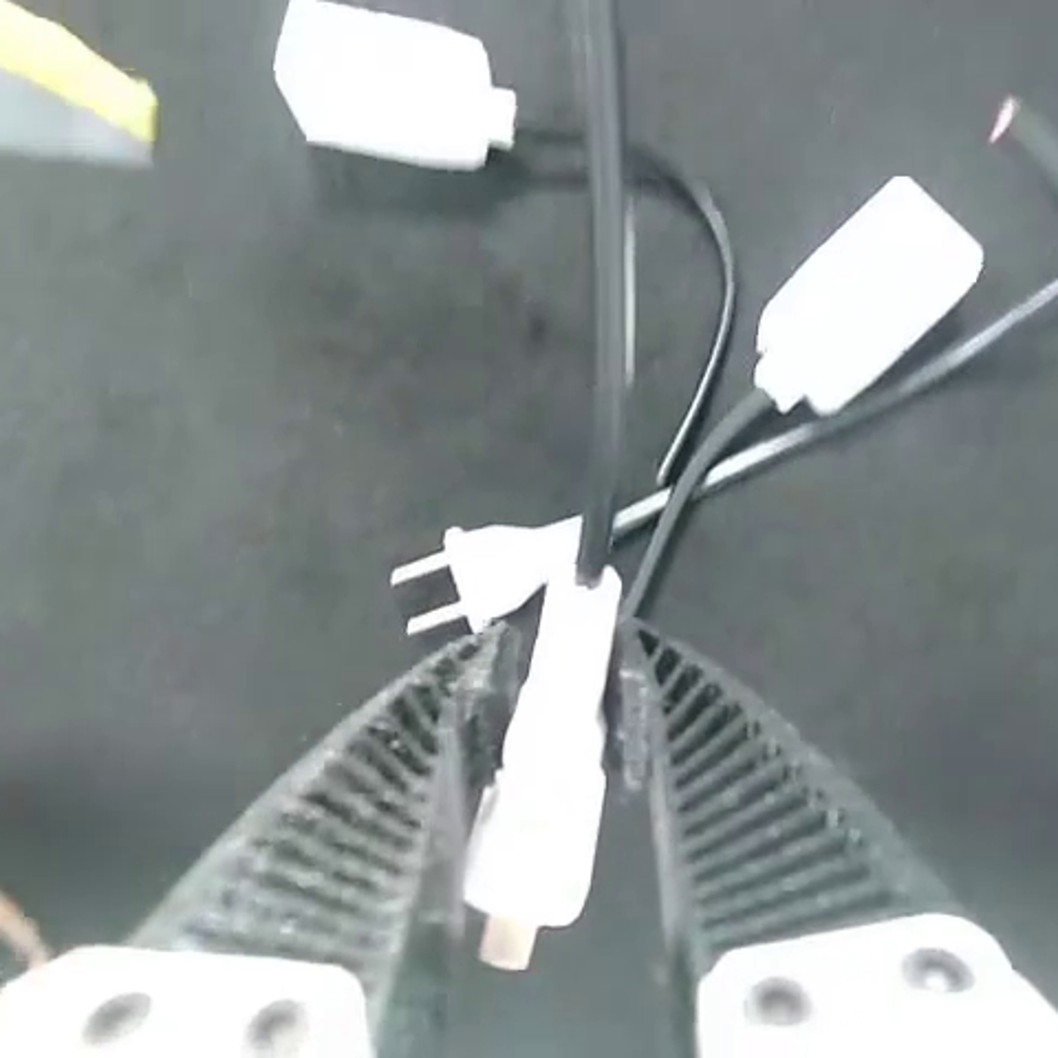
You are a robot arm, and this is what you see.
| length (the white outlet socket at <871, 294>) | 6 cm. |
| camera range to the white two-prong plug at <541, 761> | 12 cm. |
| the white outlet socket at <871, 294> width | 3 cm. |
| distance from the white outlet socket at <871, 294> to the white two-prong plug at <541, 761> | 16 cm. |
